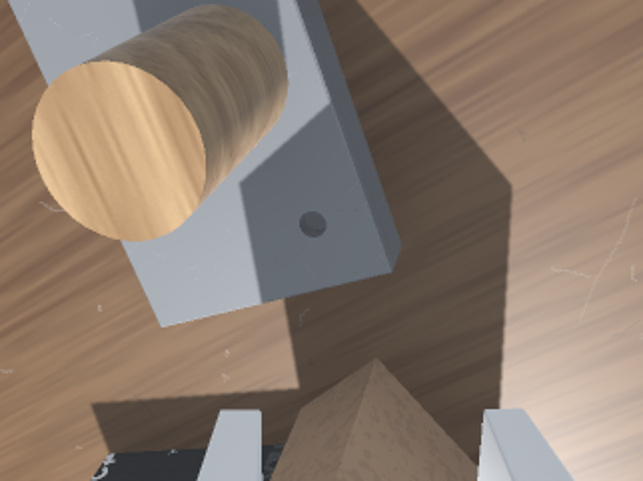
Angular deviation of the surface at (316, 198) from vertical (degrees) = 90
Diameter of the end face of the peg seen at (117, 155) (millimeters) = 33
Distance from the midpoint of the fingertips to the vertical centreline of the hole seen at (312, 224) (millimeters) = 38
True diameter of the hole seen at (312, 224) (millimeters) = 7
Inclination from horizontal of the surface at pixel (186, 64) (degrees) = 90
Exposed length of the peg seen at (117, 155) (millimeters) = 57
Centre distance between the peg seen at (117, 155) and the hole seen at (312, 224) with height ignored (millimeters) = 41
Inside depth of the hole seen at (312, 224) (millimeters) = 5
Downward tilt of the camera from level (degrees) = 63
